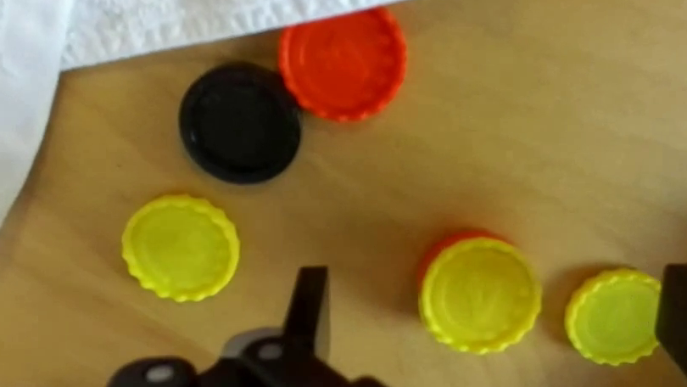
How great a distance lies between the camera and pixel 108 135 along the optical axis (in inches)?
6.75

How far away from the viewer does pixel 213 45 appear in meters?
0.161

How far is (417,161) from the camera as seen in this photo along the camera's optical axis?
0.171 metres

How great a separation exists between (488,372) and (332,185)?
0.266 feet

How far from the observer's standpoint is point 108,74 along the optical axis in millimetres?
165

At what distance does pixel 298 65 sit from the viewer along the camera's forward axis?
0.158 metres

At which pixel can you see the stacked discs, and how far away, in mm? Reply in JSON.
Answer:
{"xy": [480, 296], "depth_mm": 177}

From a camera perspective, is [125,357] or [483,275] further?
[125,357]

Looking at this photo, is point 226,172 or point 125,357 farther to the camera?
point 125,357

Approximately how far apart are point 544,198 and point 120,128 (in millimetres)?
117

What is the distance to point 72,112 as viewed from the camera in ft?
0.557

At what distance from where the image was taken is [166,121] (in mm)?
169

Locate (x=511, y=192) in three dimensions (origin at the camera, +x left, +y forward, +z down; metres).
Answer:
(-0.048, 0.173, 0.000)

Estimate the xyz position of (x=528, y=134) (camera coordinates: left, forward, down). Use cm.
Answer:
(-5.0, 16.6, -1.6)

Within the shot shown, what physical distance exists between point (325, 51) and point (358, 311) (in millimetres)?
79

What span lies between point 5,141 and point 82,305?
5.5cm

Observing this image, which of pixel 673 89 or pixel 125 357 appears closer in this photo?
pixel 673 89

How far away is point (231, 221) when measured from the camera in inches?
7.07
